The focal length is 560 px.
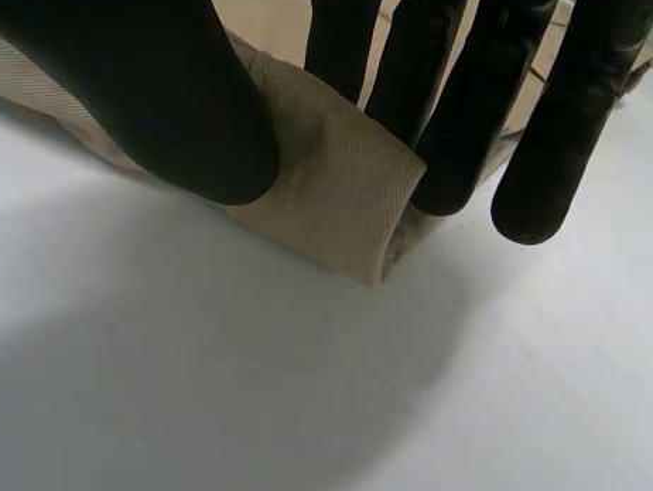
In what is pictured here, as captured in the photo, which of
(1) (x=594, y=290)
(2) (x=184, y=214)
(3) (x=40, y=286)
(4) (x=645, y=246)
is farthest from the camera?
(4) (x=645, y=246)

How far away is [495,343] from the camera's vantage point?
0.153 metres

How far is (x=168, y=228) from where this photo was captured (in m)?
0.127

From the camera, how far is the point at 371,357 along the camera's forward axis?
131mm

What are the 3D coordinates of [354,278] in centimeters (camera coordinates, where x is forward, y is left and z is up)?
(14.2, -0.7, -0.8)

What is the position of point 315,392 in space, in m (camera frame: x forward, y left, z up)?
(0.118, 0.002, -0.031)

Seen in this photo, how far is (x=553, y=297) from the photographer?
0.593 feet

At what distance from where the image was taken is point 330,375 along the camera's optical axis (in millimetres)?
122

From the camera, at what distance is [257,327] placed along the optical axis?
122mm

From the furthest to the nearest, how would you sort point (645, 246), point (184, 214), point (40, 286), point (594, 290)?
point (645, 246)
point (594, 290)
point (184, 214)
point (40, 286)

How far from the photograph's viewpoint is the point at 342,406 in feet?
0.390

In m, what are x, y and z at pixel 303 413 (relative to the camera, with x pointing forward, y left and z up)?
(0.113, 0.005, -0.034)

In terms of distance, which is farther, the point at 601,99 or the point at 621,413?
the point at 621,413

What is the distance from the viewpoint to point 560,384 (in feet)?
0.507

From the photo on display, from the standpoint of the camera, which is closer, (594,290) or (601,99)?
(601,99)

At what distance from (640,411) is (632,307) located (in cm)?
5.0

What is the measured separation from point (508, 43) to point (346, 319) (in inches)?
2.86

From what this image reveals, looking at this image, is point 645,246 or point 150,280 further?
point 645,246

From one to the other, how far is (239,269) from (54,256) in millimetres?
38

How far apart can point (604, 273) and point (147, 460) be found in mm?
178

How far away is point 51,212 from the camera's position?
11.8 cm

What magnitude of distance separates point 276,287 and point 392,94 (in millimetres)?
58

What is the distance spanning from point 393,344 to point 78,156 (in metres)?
0.086
